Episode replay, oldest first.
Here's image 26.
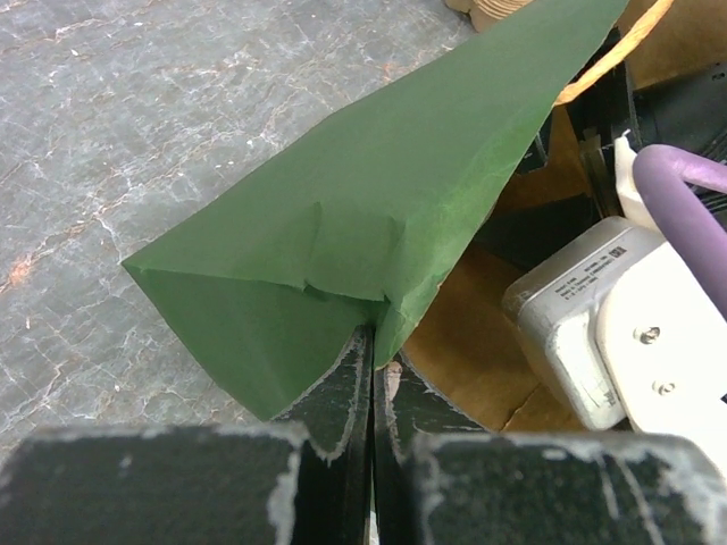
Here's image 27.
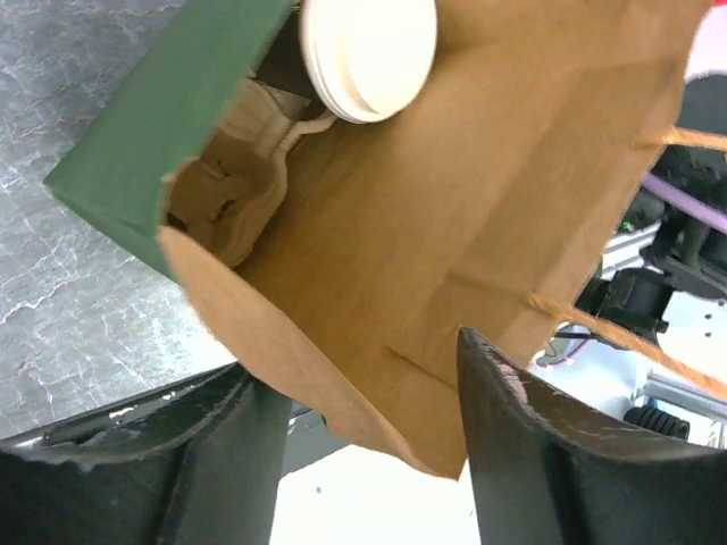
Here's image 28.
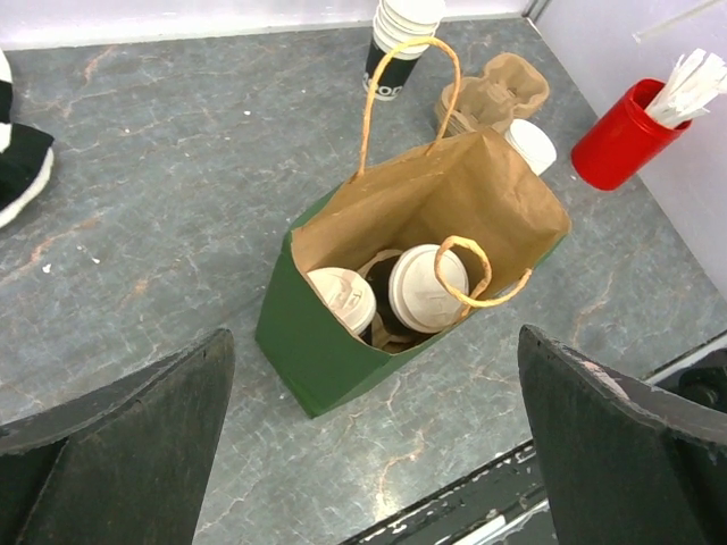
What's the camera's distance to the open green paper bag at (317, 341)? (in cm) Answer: 37.4
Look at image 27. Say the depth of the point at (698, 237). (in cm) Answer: 31.0
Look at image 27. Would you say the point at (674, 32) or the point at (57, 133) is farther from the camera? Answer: point at (57, 133)
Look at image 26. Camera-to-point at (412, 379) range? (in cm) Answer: 9.8
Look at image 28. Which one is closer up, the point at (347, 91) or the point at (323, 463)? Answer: point at (323, 463)
